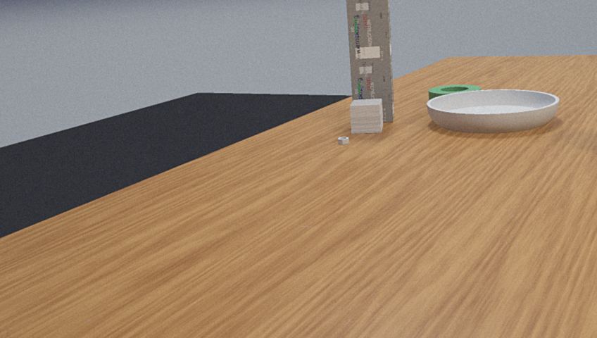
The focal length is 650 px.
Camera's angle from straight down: 74 deg
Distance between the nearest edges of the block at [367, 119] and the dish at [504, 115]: 0.046 m
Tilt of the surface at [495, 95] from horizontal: 81 deg
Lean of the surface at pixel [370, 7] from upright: 0 deg
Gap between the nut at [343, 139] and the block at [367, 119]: 0.031 m
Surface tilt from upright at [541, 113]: 8 deg
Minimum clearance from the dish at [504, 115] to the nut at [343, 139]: 0.092 m
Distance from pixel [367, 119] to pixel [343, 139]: 0.047 m
